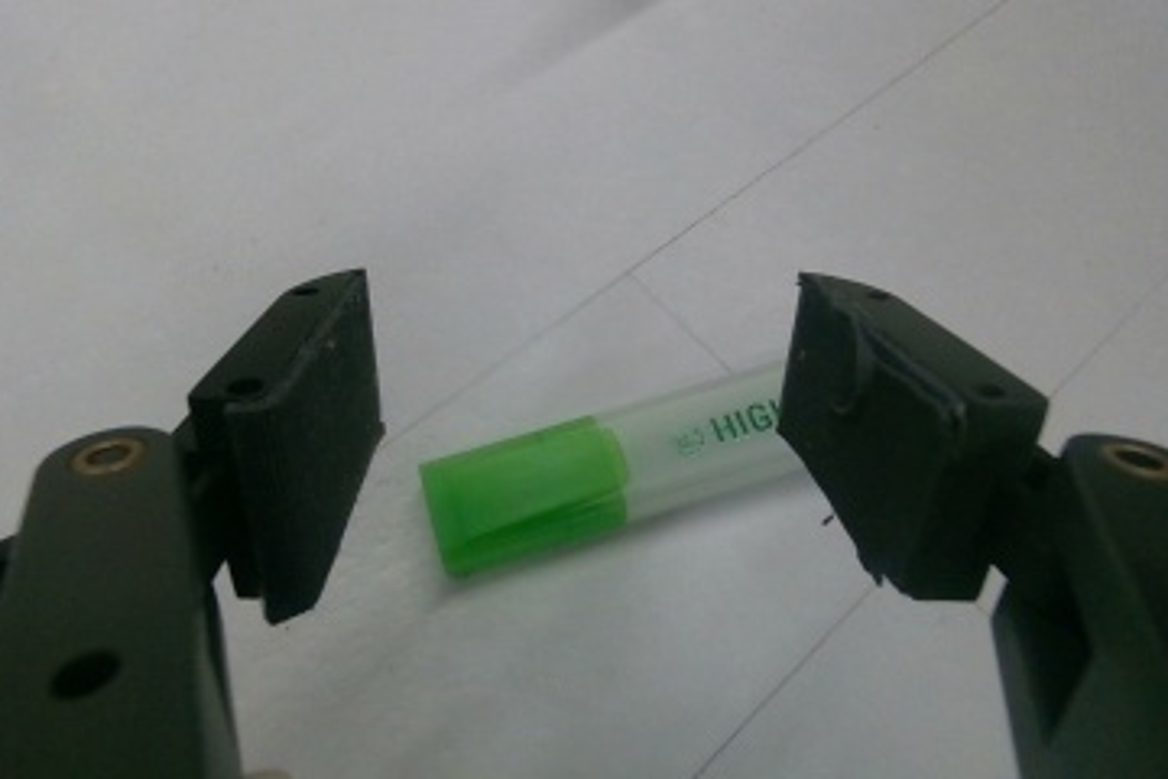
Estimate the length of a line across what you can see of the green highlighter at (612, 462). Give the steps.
True size ≈ 2.3 cm
Edges: (599, 416), (629, 522)
Size in pixels = √((629 - 599)² + (522 - 416)²) = 110 px
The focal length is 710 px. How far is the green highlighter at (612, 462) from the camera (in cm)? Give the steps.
Depth = focal length · true size / size in pixels = 710 · 2.3 / 110 = 14.8 cm
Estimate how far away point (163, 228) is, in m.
0.185
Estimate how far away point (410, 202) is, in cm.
19.1
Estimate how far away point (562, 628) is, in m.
0.143
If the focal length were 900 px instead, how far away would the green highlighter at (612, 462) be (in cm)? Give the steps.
Depth = focal length · true size / size in pixels = 900 · 2.3 / 110 = 18.8 cm
